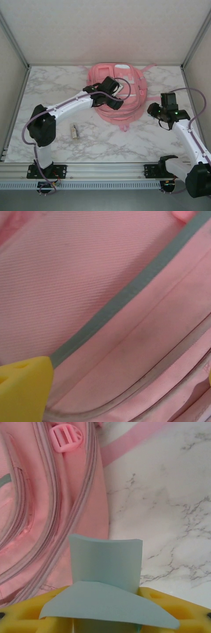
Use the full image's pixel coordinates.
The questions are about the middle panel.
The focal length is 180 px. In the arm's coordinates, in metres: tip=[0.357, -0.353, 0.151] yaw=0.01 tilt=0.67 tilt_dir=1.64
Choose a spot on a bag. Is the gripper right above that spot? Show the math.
Bag: pixel (120, 261)
Where the gripper would land: (133, 362)
Error right in the picture ≈ -0.009 m
Error up in the picture ≈ 0.072 m
Picture right, in the arm's axes = (cos(yaw), sin(yaw)) = (cos(0.01), sin(0.01)) = (1.000, 0.010)
Picture up, in the arm's axes = (-sin(yaw), cos(yaw)) = (-0.010, 1.000)
Move = error right × picture right + error up × picture up = -0.009 × (1.000, 0.010) + 0.072 × (-0.010, 1.000) = (-0.010, 0.072) m
New position = tip + move = (0.357, -0.353) + (-0.010, 0.072) = (0.347, -0.281) m
Length of the move = √((-0.010)² + 0.072²) = 0.073 m
Lined up (within 0.02 m)? 0.073 ≥ 0.02, so no
